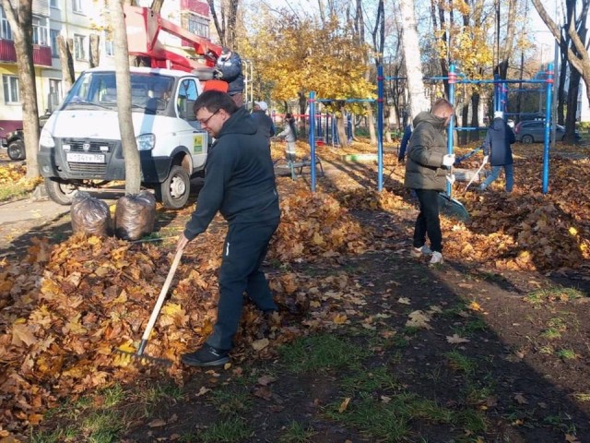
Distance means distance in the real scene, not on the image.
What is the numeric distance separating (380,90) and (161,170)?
15.2 feet

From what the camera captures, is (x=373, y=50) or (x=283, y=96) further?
(x=373, y=50)

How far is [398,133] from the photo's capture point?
4228cm

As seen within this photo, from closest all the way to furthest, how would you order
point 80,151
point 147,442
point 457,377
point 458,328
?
1. point 147,442
2. point 457,377
3. point 458,328
4. point 80,151

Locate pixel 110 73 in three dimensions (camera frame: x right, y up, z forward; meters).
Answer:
(-3.20, 2.56, 10.82)

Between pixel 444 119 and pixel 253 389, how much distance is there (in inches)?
156

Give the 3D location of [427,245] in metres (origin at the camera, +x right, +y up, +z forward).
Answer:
(1.61, -0.29, 7.61)

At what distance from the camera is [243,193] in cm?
435

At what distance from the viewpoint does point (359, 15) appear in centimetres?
3566

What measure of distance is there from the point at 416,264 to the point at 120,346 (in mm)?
3543

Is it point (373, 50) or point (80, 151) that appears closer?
point (80, 151)

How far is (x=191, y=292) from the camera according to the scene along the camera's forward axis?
16.7 ft

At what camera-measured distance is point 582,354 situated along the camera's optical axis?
14.3 feet

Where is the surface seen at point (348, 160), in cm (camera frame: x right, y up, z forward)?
(187, 216, 2202)

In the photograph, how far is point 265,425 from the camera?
360 cm

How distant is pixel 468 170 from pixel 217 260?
1016 centimetres

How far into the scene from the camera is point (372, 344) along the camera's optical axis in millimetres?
4648

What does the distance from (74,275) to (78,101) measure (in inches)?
249

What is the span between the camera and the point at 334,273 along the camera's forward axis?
6535 millimetres

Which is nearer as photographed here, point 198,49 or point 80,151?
point 80,151

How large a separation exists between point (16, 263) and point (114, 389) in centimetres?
208

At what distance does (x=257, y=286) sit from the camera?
489cm

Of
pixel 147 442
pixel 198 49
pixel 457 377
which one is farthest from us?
pixel 198 49
